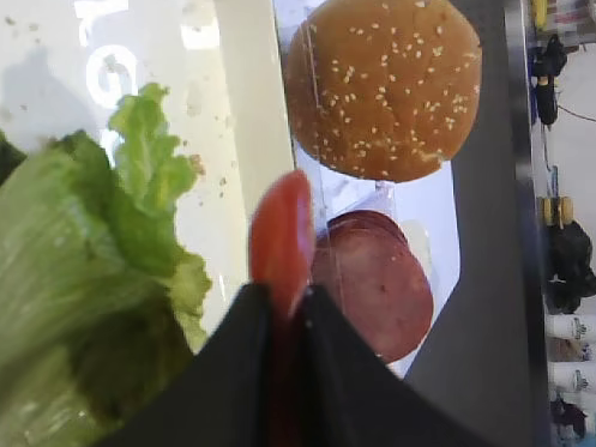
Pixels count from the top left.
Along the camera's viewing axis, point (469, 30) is 0.262m out.
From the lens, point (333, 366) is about 0.085m away.
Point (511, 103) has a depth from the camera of 1.261m.
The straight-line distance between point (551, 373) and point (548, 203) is 0.405m.
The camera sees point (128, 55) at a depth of 0.201m.
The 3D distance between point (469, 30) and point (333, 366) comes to 0.219m.
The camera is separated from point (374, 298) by 0.282m.
